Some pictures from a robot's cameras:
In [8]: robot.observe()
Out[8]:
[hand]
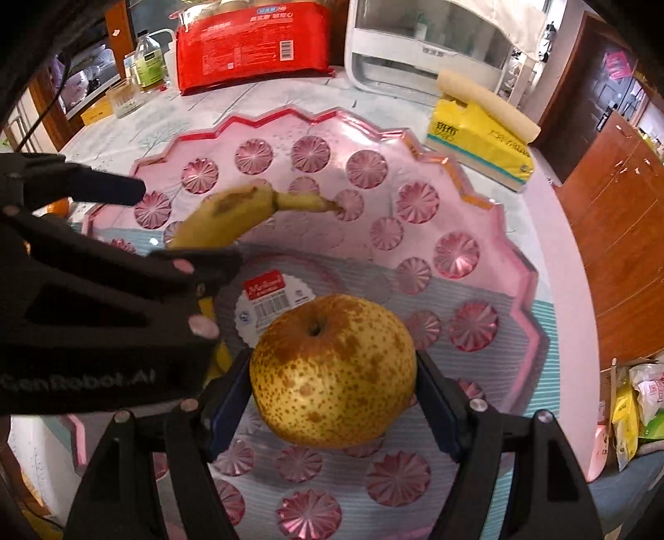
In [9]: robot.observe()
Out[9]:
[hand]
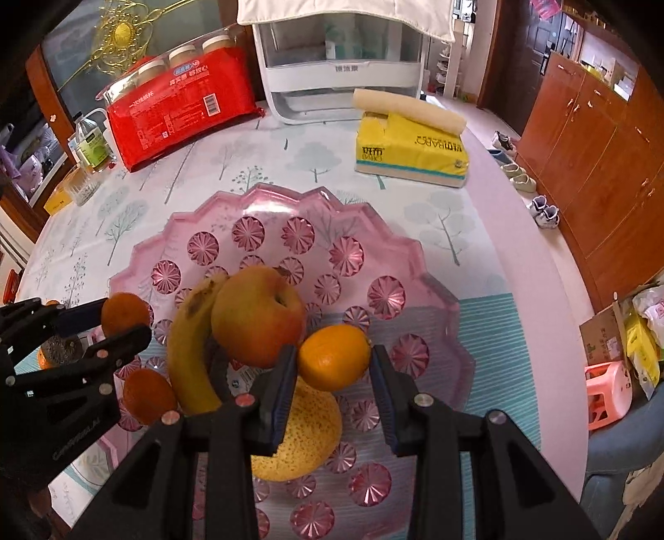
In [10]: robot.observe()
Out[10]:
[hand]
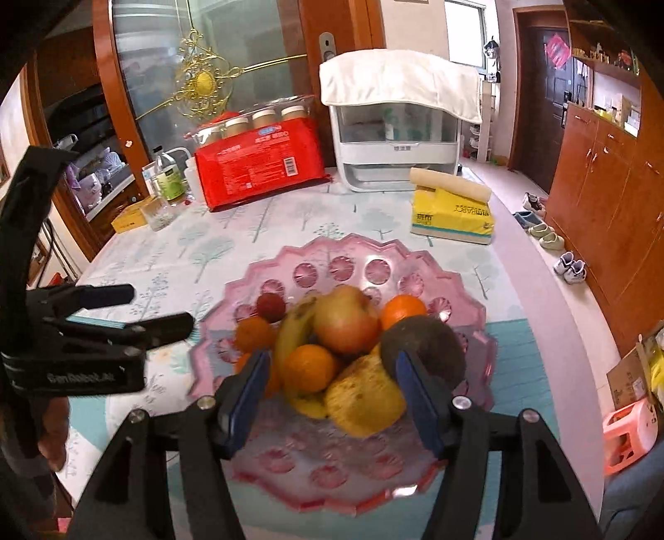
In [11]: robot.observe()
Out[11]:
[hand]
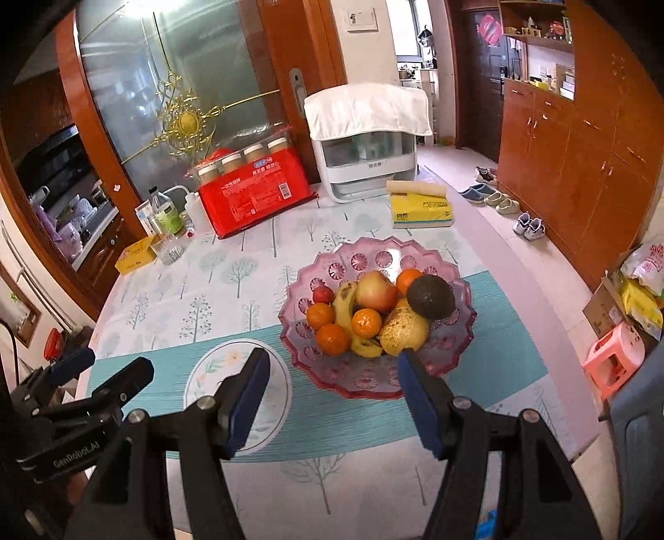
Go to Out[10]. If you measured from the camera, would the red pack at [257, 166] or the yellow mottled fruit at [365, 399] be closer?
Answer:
The yellow mottled fruit.
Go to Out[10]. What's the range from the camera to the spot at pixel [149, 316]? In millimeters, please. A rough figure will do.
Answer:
347 mm.
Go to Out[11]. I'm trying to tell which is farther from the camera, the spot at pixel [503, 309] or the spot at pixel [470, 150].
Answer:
The spot at pixel [470, 150].
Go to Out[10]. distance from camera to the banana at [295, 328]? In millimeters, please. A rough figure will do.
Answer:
252 mm.
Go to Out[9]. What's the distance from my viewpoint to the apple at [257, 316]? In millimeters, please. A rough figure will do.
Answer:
144 mm.
